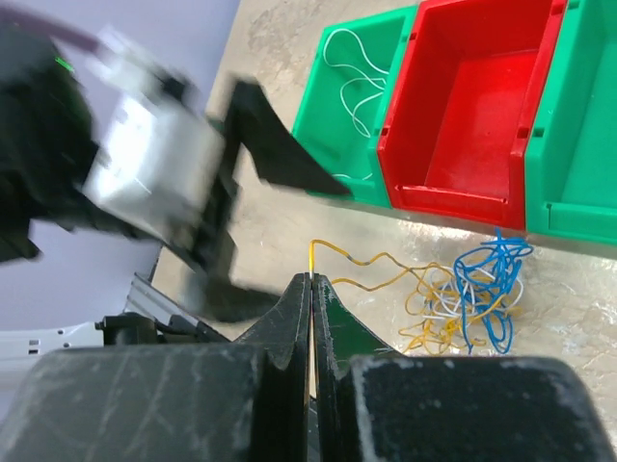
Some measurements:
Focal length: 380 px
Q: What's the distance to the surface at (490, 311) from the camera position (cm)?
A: Approximately 30.1 cm
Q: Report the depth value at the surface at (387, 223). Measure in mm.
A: Approximately 400 mm
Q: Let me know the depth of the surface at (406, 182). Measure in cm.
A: Approximately 35.3 cm
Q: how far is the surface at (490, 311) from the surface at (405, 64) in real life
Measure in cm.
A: Approximately 22.1 cm
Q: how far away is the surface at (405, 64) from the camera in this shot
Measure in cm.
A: Approximately 32.8 cm
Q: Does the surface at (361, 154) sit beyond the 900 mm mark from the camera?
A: No
